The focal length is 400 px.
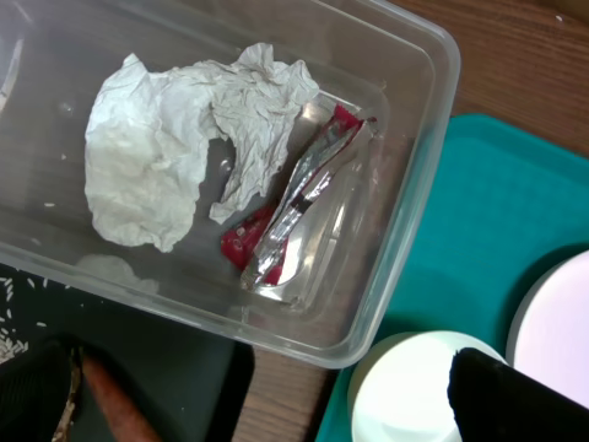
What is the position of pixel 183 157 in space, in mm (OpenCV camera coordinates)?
(-75, -43, 264)

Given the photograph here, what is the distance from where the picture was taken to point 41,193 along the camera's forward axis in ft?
0.846

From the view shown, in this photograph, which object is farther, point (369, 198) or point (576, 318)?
point (576, 318)

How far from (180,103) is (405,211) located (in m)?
0.159

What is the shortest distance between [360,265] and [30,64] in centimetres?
27.5

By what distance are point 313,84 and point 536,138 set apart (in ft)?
0.642

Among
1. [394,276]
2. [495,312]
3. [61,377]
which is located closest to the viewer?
[61,377]

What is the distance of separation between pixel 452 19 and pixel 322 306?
0.258m

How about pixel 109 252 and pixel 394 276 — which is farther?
pixel 109 252

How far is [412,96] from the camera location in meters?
0.246

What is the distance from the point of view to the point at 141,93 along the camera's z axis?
0.847ft

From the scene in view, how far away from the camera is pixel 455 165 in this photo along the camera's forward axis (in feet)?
1.095

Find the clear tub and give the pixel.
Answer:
(406, 184)

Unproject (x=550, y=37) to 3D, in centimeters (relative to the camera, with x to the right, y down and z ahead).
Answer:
(21.8, -15.7, 35.8)

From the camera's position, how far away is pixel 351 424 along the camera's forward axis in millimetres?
281

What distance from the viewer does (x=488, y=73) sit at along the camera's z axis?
344mm

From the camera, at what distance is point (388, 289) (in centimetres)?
20.5

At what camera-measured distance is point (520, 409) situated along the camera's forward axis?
0.074m
